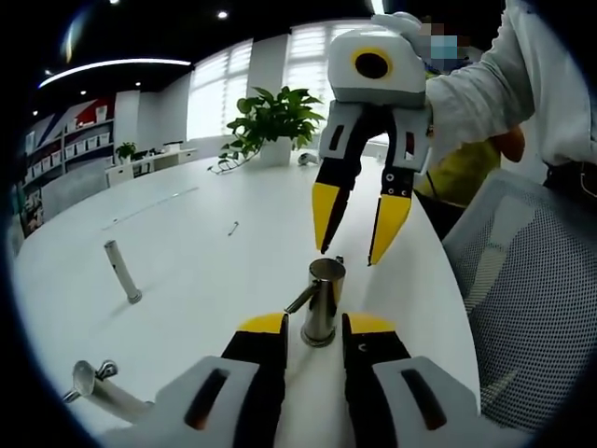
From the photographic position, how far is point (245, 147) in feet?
2.239

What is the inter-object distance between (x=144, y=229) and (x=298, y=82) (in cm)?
261.7

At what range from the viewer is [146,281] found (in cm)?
14.9

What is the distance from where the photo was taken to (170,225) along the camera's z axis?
0.265 metres

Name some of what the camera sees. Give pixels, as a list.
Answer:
- mesh chair [532, 280]

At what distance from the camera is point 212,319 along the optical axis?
0.130m

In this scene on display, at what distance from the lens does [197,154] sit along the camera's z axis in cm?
273.5

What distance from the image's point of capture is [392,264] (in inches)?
8.54

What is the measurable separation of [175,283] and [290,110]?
2.429ft

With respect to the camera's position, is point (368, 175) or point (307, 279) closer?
point (307, 279)

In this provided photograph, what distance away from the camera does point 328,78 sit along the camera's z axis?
0.125 metres

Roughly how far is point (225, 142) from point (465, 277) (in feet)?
11.102

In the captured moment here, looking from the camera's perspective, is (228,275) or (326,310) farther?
(228,275)

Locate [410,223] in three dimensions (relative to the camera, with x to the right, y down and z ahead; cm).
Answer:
(18.2, -0.7, 33.3)

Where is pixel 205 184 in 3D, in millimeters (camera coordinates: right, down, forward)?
(-312, -125, 507)

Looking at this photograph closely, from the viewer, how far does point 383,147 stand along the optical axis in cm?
200.1

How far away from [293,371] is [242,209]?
0.294 metres

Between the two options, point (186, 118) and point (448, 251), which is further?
point (186, 118)
